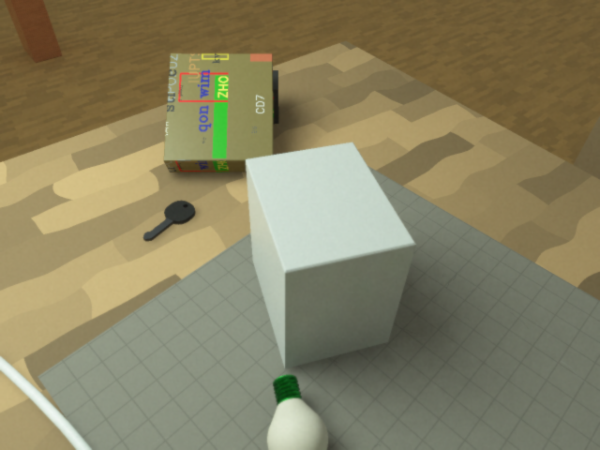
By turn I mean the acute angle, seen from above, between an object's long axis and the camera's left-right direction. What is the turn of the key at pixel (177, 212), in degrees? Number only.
55

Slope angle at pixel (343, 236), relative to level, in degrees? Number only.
0

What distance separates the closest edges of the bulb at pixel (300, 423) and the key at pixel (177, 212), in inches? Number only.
5.9

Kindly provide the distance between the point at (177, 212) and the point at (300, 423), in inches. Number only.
7.7

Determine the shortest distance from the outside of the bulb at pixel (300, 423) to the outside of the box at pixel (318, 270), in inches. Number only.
0.6

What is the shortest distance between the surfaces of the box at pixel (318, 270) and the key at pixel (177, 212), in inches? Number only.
2.6

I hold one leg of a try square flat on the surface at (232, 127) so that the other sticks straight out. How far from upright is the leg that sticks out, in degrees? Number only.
27

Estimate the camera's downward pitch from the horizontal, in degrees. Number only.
46

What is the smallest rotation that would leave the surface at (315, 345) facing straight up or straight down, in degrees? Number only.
90

